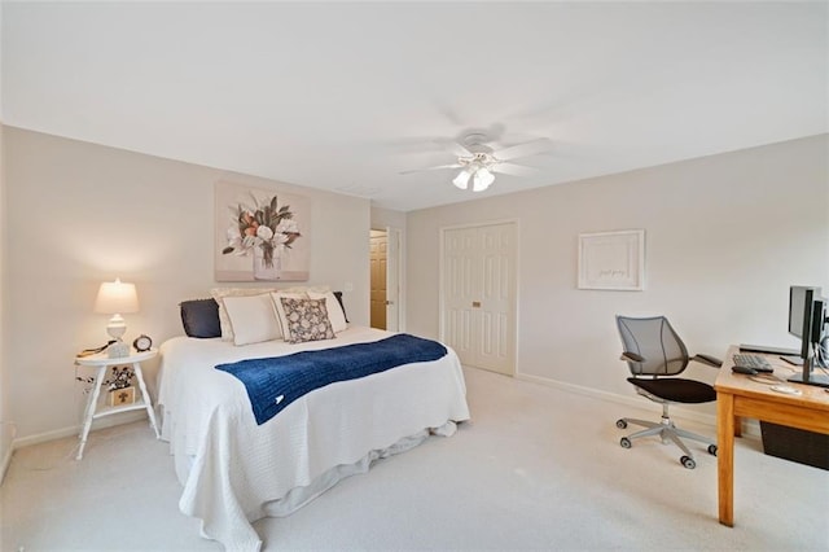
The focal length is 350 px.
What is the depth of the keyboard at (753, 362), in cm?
217.6
